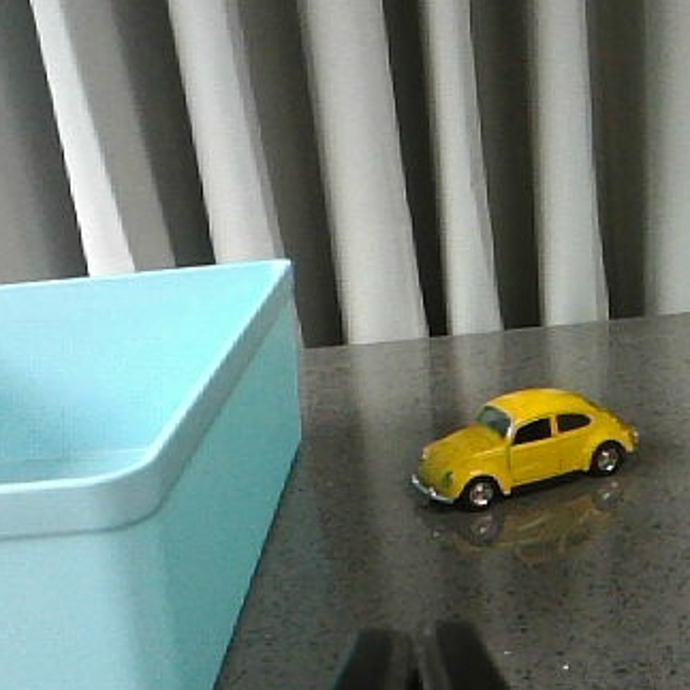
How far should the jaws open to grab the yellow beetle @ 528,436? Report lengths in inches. 1.8in
